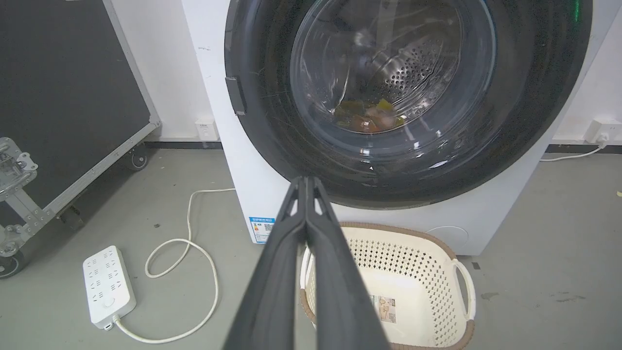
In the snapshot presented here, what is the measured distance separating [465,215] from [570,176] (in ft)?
2.382

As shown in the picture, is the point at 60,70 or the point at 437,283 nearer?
the point at 437,283

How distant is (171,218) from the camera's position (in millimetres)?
825

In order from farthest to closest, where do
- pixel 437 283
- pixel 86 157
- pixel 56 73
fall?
pixel 86 157 → pixel 56 73 → pixel 437 283

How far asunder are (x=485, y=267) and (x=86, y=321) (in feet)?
3.386

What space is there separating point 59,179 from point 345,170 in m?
0.883

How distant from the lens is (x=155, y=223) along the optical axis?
813 mm

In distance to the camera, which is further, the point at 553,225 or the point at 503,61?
the point at 553,225

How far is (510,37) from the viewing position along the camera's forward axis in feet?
0.980

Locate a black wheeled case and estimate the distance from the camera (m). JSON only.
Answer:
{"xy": [73, 96], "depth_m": 0.728}

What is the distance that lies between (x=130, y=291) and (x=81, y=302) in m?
0.149

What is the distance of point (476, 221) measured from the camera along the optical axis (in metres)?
0.526

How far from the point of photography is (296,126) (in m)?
0.428

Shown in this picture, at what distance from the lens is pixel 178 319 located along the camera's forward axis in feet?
1.819

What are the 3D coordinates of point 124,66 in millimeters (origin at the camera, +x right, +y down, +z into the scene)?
(-740, -408, 908)

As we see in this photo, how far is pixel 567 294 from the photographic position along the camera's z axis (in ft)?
1.742

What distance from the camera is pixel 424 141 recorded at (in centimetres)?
43.5

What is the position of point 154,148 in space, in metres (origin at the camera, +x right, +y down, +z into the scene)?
(-0.831, -0.111, 1.243)
